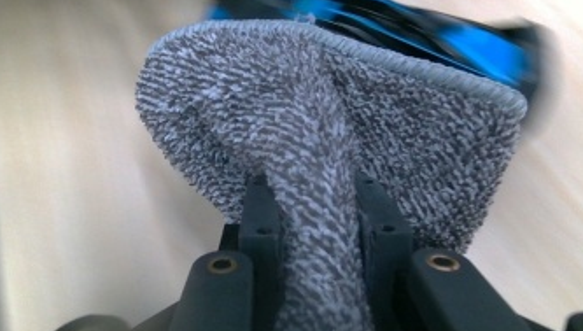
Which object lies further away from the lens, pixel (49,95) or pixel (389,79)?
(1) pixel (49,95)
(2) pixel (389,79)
1
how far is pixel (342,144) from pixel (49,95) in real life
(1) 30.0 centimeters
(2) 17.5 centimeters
2
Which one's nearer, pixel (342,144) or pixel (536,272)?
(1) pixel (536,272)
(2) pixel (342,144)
2
